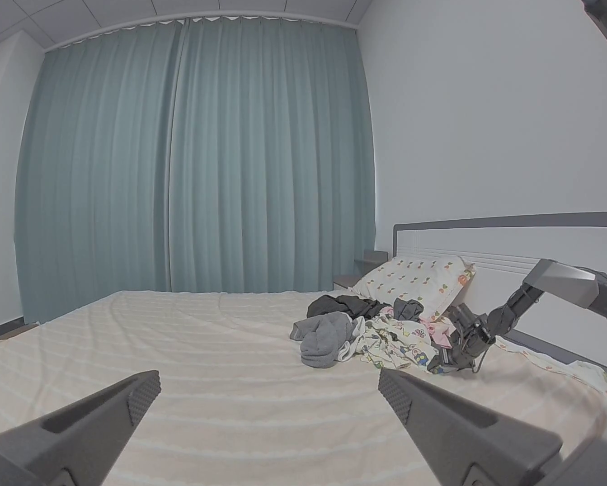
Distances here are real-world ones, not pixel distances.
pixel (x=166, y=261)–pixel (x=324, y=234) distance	1.3 m
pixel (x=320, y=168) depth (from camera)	1.9 m
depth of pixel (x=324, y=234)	1.9 m
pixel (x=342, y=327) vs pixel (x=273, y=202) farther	Pixel (x=273, y=202)
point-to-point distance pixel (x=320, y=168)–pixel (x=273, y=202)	0.5 m
